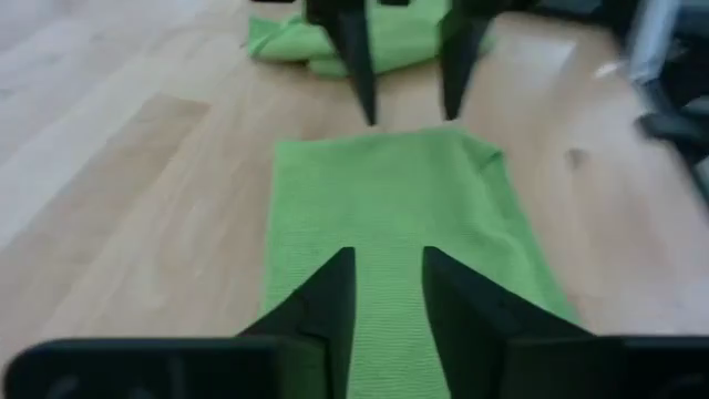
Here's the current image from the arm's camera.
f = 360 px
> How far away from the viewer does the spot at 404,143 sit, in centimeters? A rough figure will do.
27
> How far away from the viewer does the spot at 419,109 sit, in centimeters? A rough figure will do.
30
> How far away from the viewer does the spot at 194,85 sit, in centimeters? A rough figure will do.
29
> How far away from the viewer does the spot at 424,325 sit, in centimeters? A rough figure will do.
18
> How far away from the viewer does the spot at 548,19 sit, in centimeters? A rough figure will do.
46
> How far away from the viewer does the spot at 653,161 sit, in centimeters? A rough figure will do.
29
